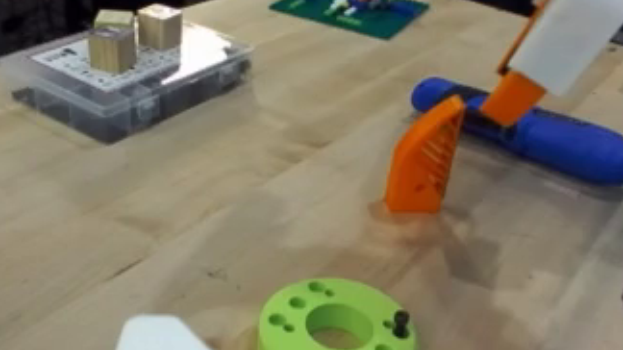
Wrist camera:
Of the spot at (391,329) and the spot at (225,75), the more distant from the viewpoint is the spot at (225,75).
The range offset of the spot at (243,74) beyond the spot at (597,172) is 12 cm.
From the viewpoint of this photo, the spot at (106,110) is 56 cm away.
Looking through the camera, the spot at (250,154) is about 57 cm away.
In this image, the depth of the spot at (593,224) is roughly 54 cm.
